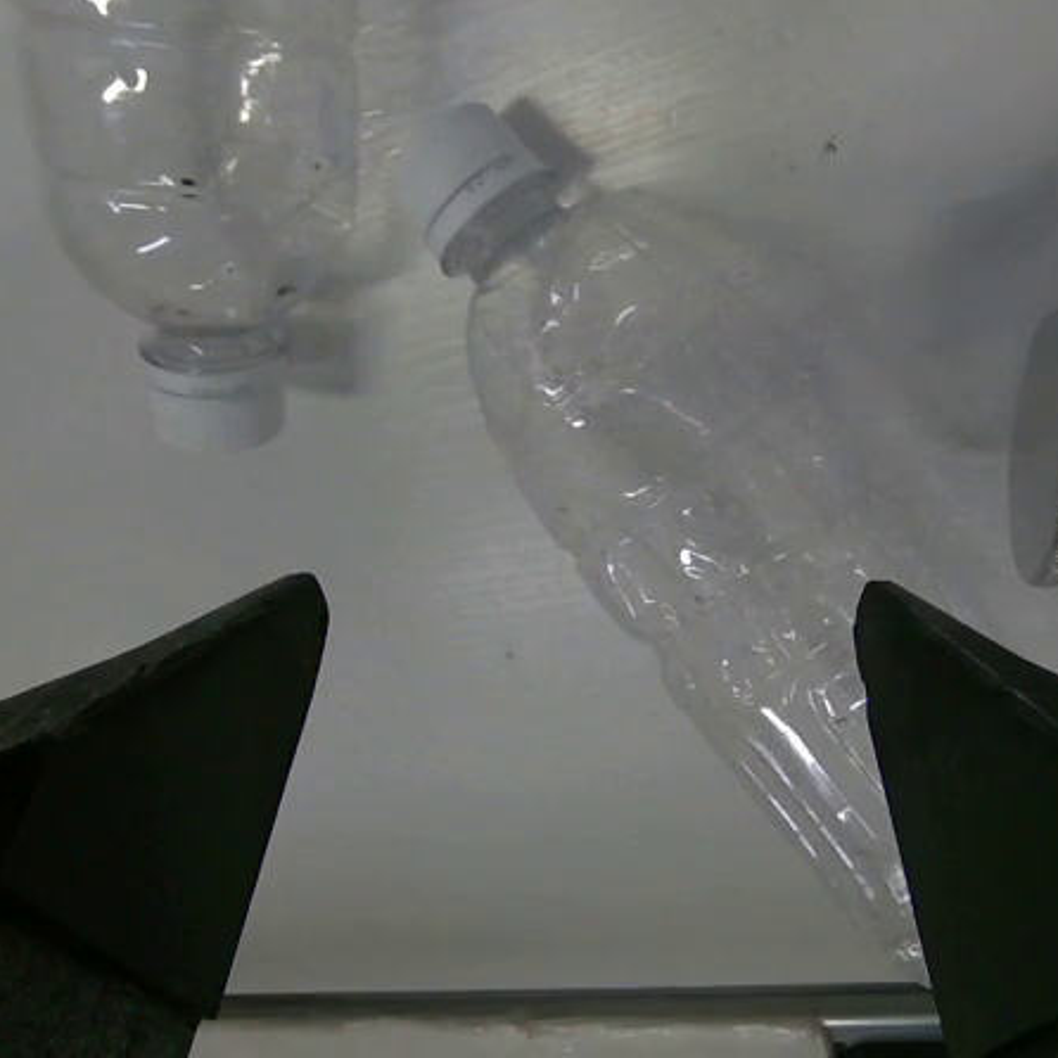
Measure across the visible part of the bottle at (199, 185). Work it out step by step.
True size ≈ 6.4 cm
Edge pixels: (46, 185), (354, 185)
Size in the image = 354 - 46 = 308 px
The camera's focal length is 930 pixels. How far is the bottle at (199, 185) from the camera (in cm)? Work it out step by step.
Distance from the camera = focal length · true size / size in the image = 930 · 6.4 / 308 = 19.3 cm
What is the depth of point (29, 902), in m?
0.081
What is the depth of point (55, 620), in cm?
30.8
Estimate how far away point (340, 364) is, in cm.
24.5
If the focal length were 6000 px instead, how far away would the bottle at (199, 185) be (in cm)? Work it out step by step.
Distance from the camera = focal length · true size / size in the image = 6000 · 6.4 / 308 = 124.7 cm
